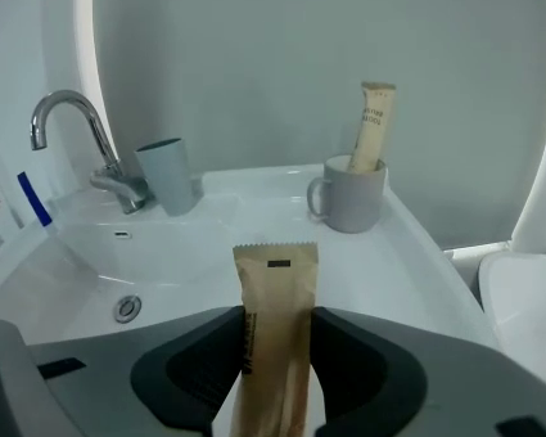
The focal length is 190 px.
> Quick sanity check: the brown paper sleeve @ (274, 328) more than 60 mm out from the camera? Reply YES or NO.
YES
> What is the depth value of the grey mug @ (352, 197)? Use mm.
219 mm
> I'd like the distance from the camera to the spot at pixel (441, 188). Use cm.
43.5 cm
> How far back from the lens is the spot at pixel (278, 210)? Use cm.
31.4 cm
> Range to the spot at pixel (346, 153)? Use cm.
43.3 cm
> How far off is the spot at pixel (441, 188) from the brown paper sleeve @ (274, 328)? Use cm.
60.2 cm
